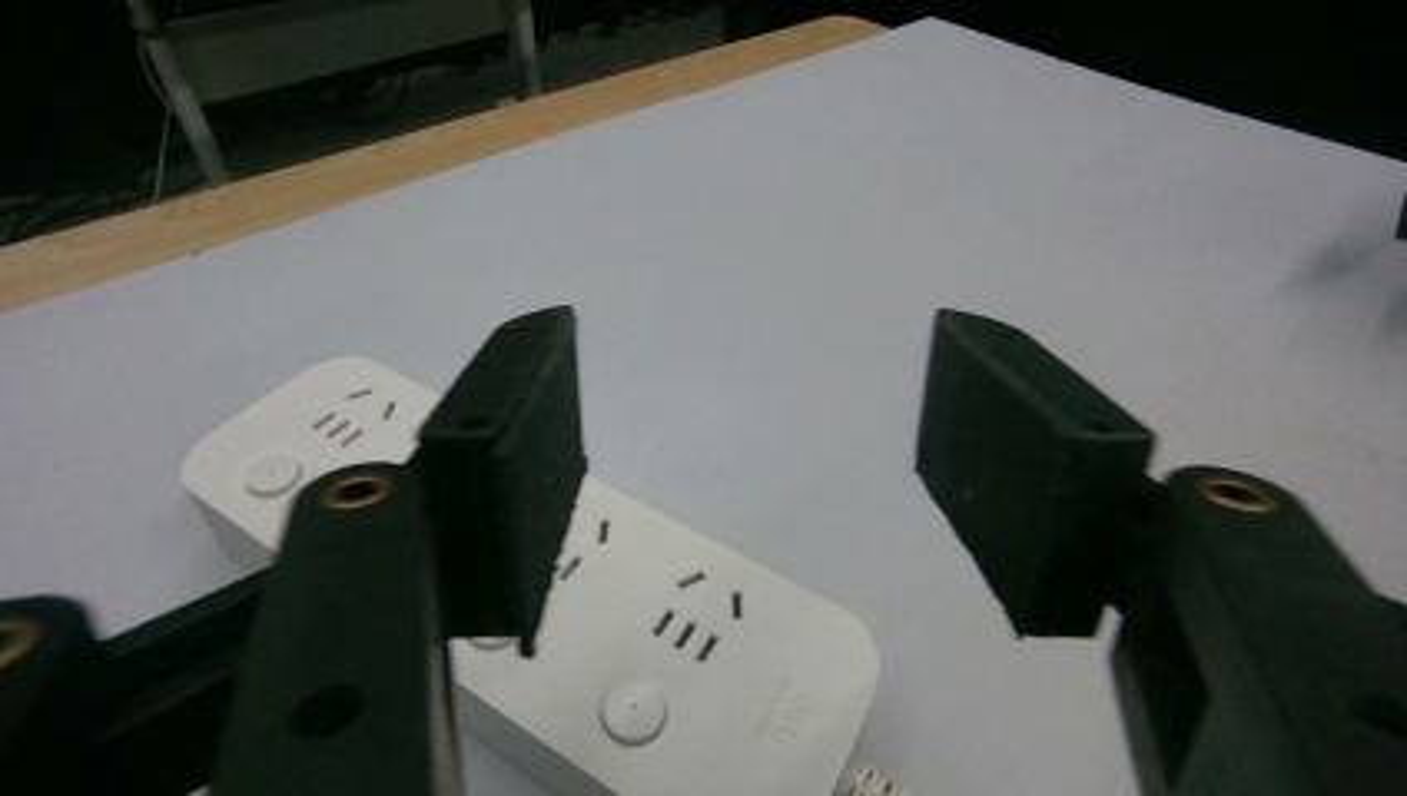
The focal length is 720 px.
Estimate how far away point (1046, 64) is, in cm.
57.5
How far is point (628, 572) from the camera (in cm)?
18.9
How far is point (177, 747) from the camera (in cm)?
6.5
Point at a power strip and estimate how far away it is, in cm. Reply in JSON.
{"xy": [695, 684], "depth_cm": 16.9}
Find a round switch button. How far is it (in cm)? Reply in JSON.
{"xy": [638, 704], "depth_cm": 16.3}
